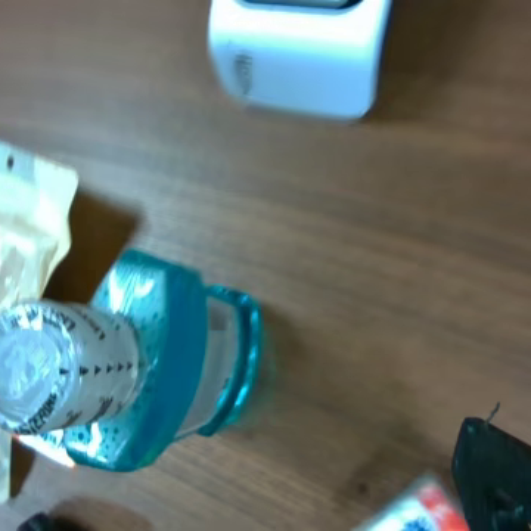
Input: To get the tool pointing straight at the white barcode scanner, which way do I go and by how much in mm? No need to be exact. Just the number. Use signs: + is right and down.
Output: (34, -70)
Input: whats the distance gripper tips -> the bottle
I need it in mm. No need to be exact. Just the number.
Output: 41
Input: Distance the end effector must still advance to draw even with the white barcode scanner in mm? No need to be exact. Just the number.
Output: 188
